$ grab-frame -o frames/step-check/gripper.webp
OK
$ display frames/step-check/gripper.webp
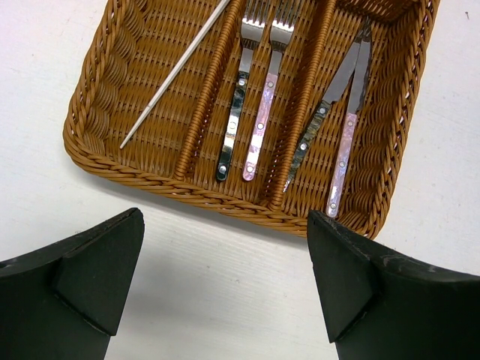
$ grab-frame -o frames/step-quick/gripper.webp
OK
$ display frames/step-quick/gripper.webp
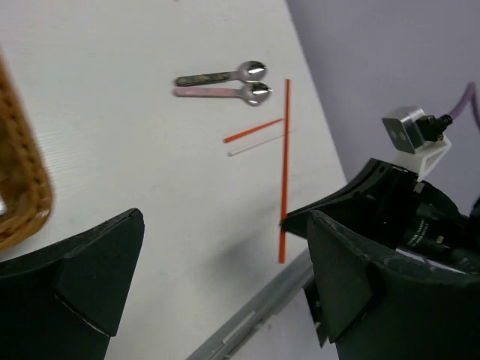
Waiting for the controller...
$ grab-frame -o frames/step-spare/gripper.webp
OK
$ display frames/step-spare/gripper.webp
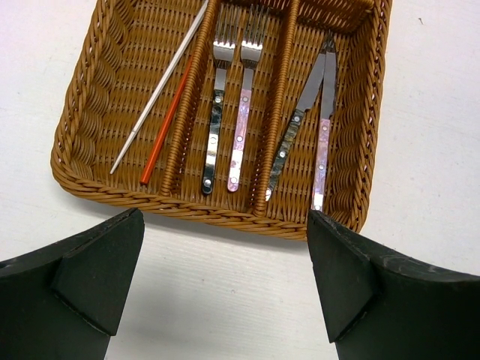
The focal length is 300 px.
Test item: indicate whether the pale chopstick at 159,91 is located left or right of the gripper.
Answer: left
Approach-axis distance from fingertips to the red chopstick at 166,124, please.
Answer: roughly 0.168 m
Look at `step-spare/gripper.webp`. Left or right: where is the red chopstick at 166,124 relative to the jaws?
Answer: left
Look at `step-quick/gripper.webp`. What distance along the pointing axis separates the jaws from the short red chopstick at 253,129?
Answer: roughly 0.331 m
